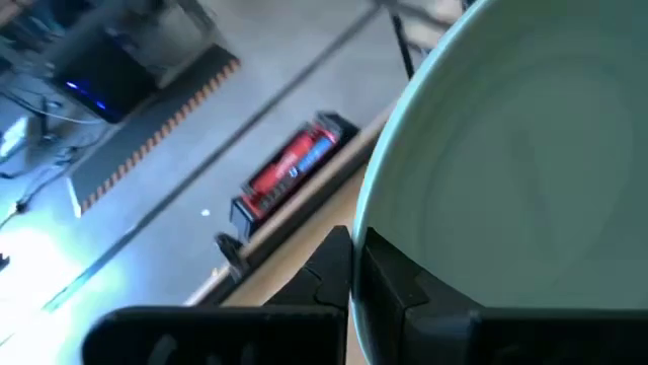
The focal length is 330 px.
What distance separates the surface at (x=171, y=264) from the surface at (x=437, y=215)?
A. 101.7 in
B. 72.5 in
B.
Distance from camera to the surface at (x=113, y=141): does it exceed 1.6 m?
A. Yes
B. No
A.
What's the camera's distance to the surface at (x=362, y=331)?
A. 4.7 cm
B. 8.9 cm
B.
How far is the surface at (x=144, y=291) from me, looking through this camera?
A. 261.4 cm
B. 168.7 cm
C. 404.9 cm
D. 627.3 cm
B.
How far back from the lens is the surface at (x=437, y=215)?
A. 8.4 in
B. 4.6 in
B.
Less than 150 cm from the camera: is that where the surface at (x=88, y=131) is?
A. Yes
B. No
B.
